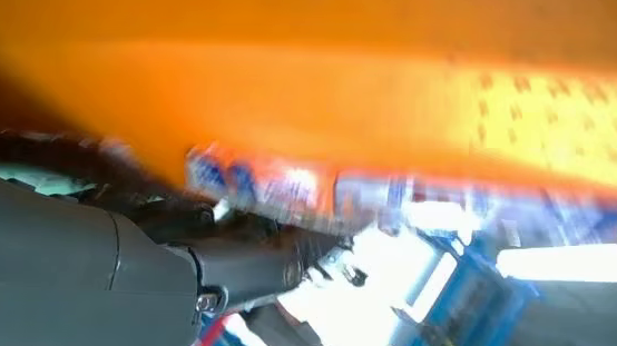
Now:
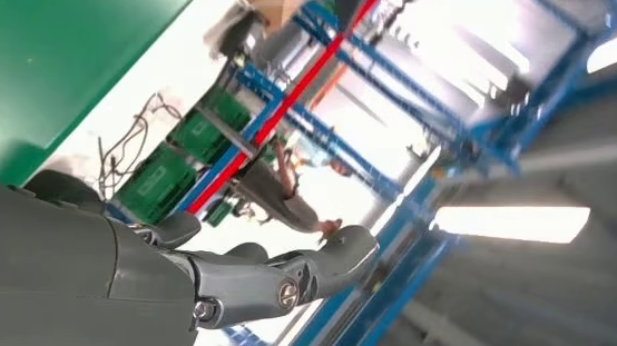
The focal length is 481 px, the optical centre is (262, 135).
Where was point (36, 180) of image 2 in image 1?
hidden
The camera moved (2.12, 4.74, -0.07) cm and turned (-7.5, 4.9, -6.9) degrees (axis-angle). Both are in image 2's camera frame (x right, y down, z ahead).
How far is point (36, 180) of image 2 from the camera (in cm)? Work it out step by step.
Same point in image 1: hidden, so can't triangulate
Depth by eye ≈ 90.5 cm
